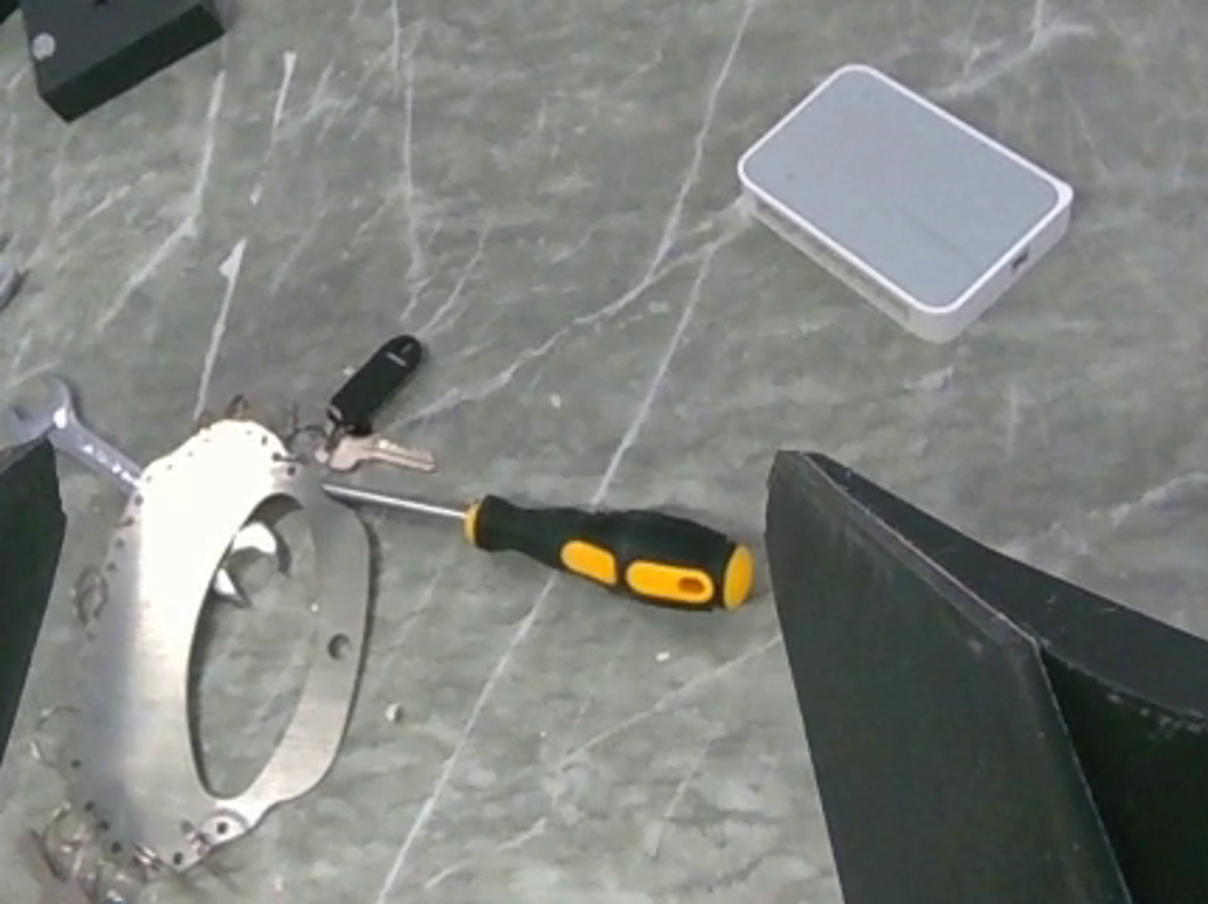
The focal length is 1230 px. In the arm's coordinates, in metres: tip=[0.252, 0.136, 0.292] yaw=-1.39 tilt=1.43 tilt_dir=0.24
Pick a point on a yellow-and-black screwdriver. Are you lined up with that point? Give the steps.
Yellow-and-black screwdriver: pixel (643, 553)
Spot straight below the gripper: (770, 832)
Gap right in the picture: about -0.028 m
Gap up in the picture: about 0.084 m
Picture right, in the arm's axes = (cos(yaw), sin(yaw)) = (cos(-1.39), sin(-1.39)) = (0.180, -0.984)
Picture up, in the arm's axes = (-sin(yaw), cos(yaw)) = (0.984, 0.180)
Move = gap right * picture right + gap up * picture up = -0.028 * (0.180, -0.984) + 0.084 * (0.984, 0.180) = (0.078, 0.043) m
Goal = tip + move = (0.252, 0.136) + (0.078, 0.043) = (0.330, 0.179) m
Distance to move = sqrt(0.078^2 + 0.043^2) = 0.089 m
Lined up (within 0.02 m)? 0.089 >= 0.02, so no
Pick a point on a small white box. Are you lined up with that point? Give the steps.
Small white box: pixel (891, 190)
Spot straight below the gripper: (770, 832)
Gap right in the picture: about 0.072 m
Gap up in the picture: about 0.212 m
Picture right, in the arm's axes = (cos(yaw), sin(yaw)) = (cos(-1.39), sin(-1.39)) = (0.180, -0.984)
Picture up, in the arm's axes = (-sin(yaw), cos(yaw)) = (0.984, 0.180)
Move = gap right * picture right + gap up * picture up = 0.072 * (0.180, -0.984) + 0.212 * (0.984, 0.180) = (0.222, -0.033) m
Goal = tip + move = (0.252, 0.136) + (0.222, -0.033) = (0.474, 0.103) m
Distance to move = sqrt(0.222^2 + (-0.033)^2) = 0.224 m
Lined up (within 0.02 m)? 0.224 >= 0.02, so no
